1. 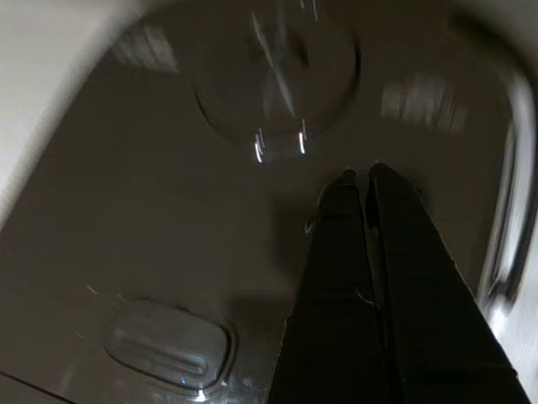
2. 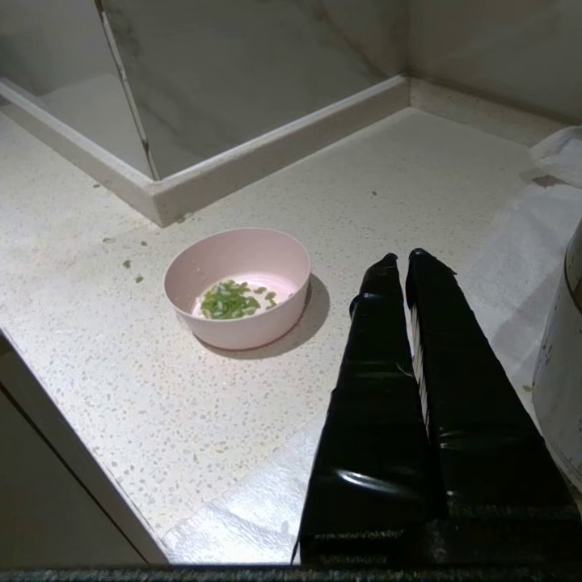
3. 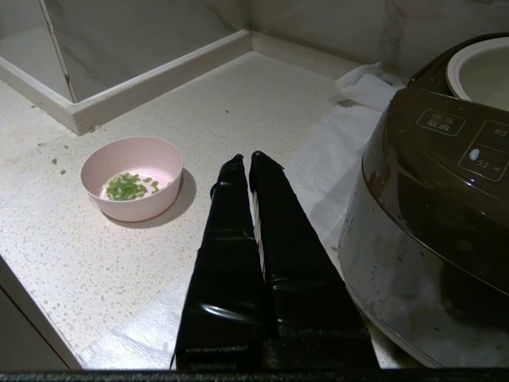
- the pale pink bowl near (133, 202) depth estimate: 38 centimetres
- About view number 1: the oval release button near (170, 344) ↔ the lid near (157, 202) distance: 7 centimetres
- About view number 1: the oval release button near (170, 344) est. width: 3 centimetres
